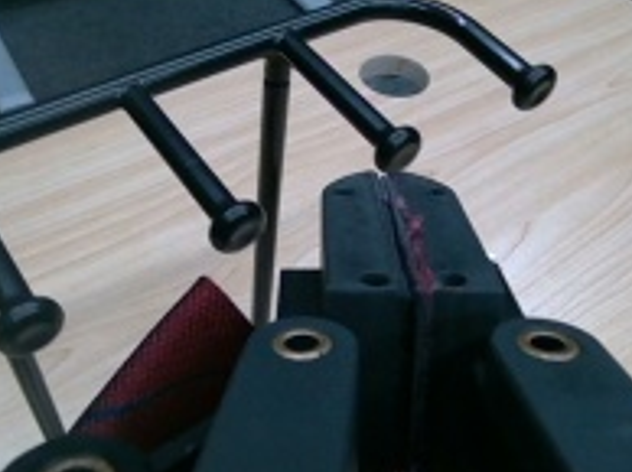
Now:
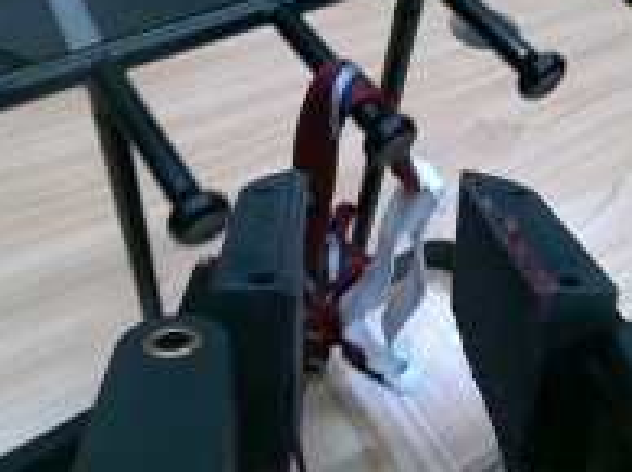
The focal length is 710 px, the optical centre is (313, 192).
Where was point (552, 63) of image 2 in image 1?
[406, 136]
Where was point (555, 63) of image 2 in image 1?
[410, 136]
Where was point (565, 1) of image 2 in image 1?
hidden
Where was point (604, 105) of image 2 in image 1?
[512, 147]
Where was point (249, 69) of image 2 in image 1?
hidden
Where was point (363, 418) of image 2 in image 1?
out of view
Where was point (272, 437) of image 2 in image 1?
on the gripper
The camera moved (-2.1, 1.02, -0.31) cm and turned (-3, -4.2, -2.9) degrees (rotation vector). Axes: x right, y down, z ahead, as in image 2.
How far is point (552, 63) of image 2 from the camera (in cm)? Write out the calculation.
Same point in image 1: (406, 136)
Lens distortion: small
Corrected for the turn = (406, 136) rotated by (3, 4.2, 2.9) degrees = (464, 104)
Shift in x = 464 - 552 = -88 px
Pixels from centre = 464 - 313 = 151 px
Depth = (focal length * move right - pixels from centre * move ahead) / shift = (710 * (-2.1) - 151 * (-0.31)) / (-88) = (-1491 - (-46.81)) / (-88) = -1444.19 / (-88) = 16.4 cm
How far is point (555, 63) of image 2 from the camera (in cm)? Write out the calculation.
Same point in image 1: (410, 136)
Lens distortion: small
Corrected for the turn = (410, 136) rotated by (3, 4.2, 2.9) degrees = (468, 104)
Shift in x = 468 - 555 = -87 px
Pixels from centre = 468 - 313 = 155 px
Depth = (focal length * move right - pixels from centre * move ahead) / shift = (710 * (-2.1) - 155 * (-0.31)) / (-87) = (-1491 - (-48.05)) / (-87) = -1442.95 / (-87) = 16.6 cm
